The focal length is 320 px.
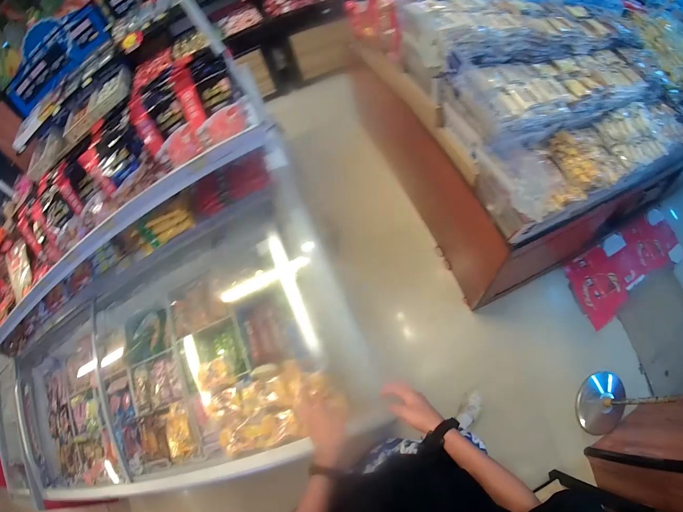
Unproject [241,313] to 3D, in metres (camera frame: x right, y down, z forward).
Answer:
(-0.338, 0.190, 1.040)

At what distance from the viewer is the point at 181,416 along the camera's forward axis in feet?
2.957

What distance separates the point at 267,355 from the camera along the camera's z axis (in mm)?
949

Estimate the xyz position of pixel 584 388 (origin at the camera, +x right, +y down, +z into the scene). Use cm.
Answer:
(129.4, 68.7, 124.8)

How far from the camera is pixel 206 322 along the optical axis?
107.9cm

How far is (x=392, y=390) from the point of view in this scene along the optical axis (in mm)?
578

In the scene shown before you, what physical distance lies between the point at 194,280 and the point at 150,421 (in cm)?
54.4

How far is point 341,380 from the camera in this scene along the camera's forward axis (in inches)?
28.67

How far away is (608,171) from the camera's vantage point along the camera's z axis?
2.514 ft

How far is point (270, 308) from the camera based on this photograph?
0.994 m

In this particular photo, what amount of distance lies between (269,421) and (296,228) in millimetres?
532

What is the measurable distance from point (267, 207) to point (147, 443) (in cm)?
94.7

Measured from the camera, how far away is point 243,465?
0.716 metres

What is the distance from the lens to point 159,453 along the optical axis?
2.732 feet

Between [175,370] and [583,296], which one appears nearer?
[175,370]

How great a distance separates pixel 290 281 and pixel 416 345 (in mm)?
1355

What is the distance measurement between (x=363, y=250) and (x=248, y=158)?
4.247 feet

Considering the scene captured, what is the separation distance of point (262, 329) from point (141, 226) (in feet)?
1.802

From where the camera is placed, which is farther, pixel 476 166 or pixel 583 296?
pixel 583 296

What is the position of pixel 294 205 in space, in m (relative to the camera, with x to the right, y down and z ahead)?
(-0.145, -0.156, 0.970)
